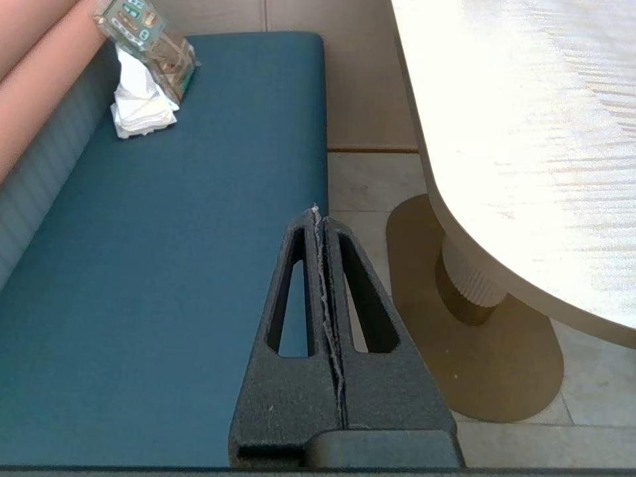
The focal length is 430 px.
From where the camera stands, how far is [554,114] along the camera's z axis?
0.464 meters

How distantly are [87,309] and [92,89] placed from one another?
0.559 metres

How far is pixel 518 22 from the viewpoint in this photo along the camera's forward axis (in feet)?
2.021

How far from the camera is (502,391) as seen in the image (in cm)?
109.1

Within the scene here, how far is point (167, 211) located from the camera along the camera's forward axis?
770 millimetres

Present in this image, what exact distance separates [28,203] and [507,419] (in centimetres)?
112.0

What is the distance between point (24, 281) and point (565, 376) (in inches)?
48.53

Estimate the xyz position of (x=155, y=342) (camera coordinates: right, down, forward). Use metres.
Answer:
(-0.230, 0.148, 0.594)

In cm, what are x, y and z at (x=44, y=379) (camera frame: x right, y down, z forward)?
(-37.2, 19.3, 55.5)

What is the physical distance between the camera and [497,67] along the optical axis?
53.2cm

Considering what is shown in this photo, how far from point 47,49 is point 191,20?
26.88 inches

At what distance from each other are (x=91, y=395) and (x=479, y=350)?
94.2cm

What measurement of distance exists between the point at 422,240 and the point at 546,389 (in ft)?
1.744

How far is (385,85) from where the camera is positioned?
5.100 ft

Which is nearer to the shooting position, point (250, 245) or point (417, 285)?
point (250, 245)

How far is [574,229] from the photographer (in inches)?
13.94

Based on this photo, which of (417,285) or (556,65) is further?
(417,285)

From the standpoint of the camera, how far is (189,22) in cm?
130.3

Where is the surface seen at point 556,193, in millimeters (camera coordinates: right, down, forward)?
(197, -37, 382)

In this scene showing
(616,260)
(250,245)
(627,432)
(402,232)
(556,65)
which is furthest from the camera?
(402,232)

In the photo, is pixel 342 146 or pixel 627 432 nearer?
pixel 627 432

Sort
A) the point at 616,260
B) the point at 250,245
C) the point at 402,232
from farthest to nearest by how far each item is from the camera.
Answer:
the point at 402,232 → the point at 250,245 → the point at 616,260

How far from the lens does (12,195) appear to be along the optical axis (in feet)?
2.253
